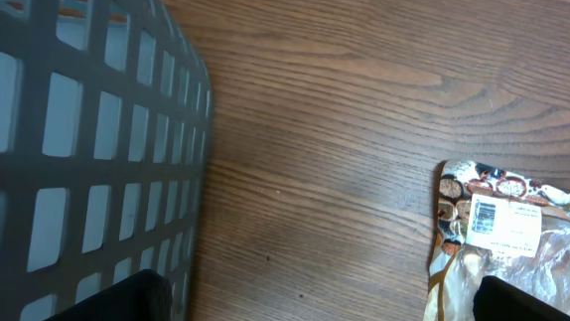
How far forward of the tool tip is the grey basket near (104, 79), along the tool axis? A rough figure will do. 0.06 m
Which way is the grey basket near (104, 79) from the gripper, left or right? left
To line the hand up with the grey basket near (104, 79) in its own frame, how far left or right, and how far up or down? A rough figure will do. left 0.09 m; up 0.05 m
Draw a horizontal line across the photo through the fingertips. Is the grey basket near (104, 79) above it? yes
